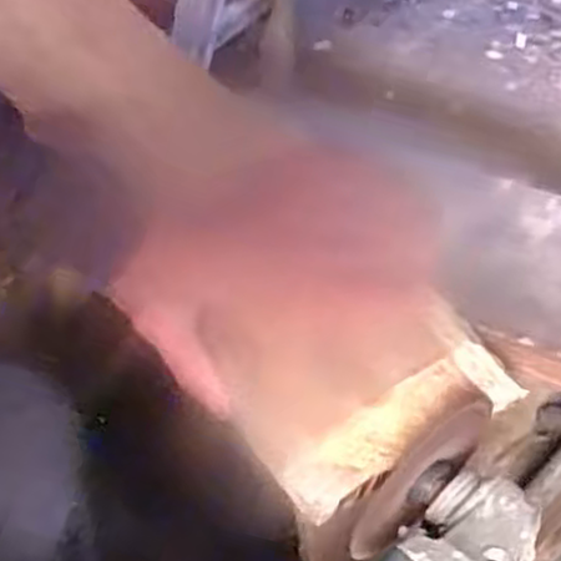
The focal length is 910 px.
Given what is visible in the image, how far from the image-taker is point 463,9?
1.665 m

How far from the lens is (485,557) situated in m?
0.405

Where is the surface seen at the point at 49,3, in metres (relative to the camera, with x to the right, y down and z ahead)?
(-0.184, -0.222, 0.771)

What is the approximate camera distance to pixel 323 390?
18.32 inches

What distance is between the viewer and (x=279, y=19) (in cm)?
126.8

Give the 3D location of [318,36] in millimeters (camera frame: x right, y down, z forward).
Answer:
(70, -426, 1634)

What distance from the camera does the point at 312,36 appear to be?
163.7cm

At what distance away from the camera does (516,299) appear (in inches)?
22.17

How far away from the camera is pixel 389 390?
46.5cm

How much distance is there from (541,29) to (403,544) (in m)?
1.372

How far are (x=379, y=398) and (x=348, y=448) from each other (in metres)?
0.031

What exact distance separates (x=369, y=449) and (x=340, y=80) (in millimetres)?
1209

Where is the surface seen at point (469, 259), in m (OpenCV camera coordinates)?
(0.124, -0.013, 0.590)

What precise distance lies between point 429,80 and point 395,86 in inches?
2.26

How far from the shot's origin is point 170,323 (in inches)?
19.03

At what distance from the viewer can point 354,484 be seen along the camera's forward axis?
1.467ft

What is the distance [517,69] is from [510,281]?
1043 mm
